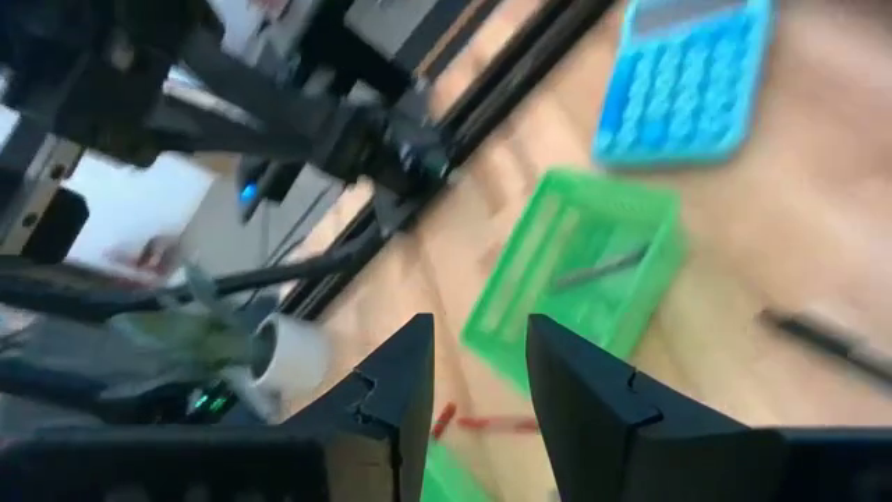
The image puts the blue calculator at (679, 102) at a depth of 0.32 m.
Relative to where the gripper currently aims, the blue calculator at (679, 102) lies 0.16 m right and 0.04 m up.
